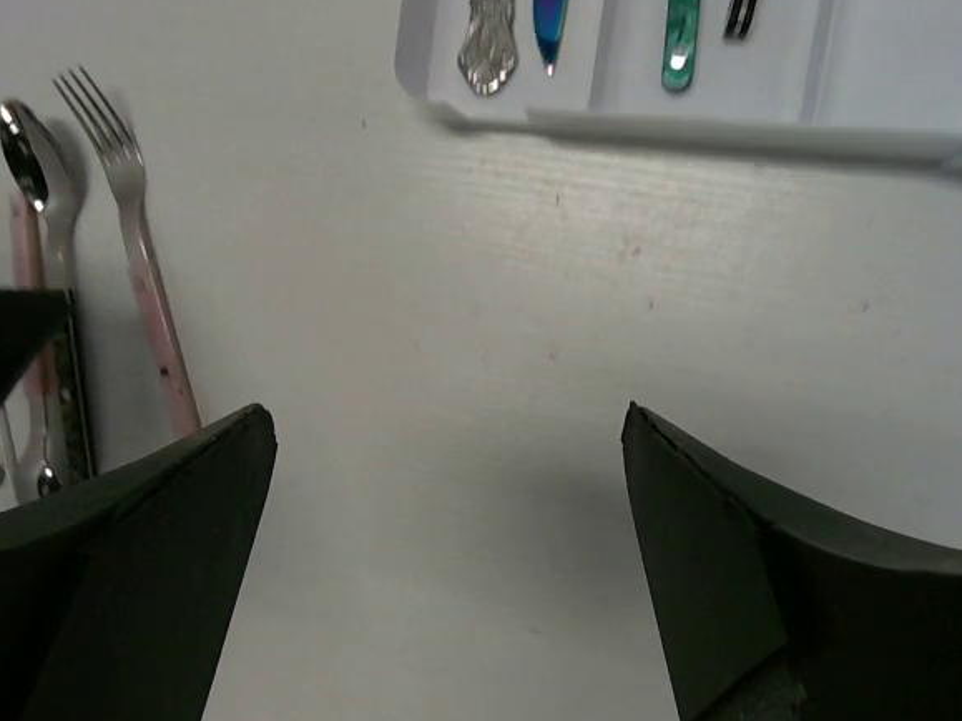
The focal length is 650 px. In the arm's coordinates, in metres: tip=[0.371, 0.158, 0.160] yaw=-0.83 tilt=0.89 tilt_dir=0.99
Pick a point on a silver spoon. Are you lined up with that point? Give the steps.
Silver spoon: pixel (30, 148)
Going straight down, the gripper lands at: (557, 375)
Offset right in the image ≈ -0.268 m
Offset up in the image ≈ 0.111 m
Image right, in the arm's axes = (cos(yaw), sin(yaw)) = (cos(-0.83), sin(-0.83)) = (0.675, -0.738)
Image up, in the arm's axes = (-sin(yaw), cos(yaw)) = (0.738, 0.675)
Move = offset right * image right + offset up * image up = -0.268 * (0.675, -0.738) + 0.111 * (0.738, 0.675) = (-0.099, 0.273) m
Goal = tip + move = (0.371, 0.158) + (-0.099, 0.273) = (0.272, 0.431) m
Length of the move = sqrt((-0.099)^2 + 0.273^2) = 0.290 m
Lined up (within 0.02 m)? 0.290 >= 0.02, so no
